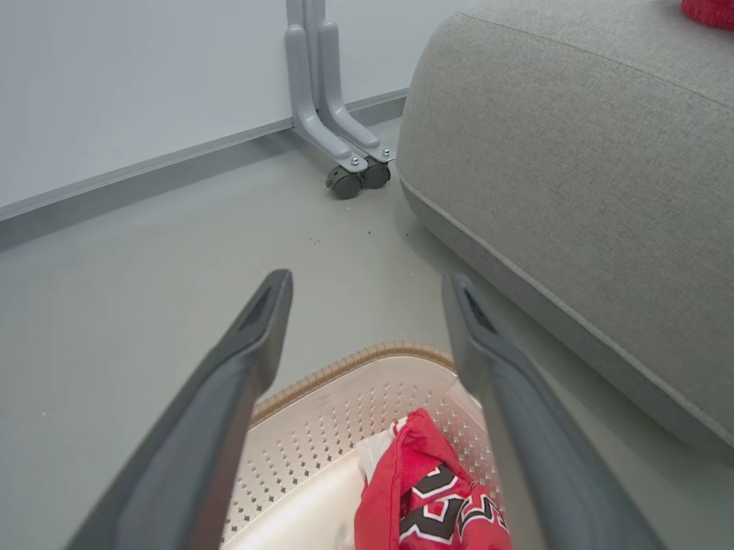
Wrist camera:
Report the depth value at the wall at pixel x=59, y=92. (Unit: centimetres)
45.7 cm.

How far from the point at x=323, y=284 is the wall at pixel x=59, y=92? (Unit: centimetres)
43.6 cm.

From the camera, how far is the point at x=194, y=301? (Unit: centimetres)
50.4 cm.

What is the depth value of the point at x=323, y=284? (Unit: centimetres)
53.9 cm.

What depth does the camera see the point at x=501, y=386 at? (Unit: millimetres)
75 mm.

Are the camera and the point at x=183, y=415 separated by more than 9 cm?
No.

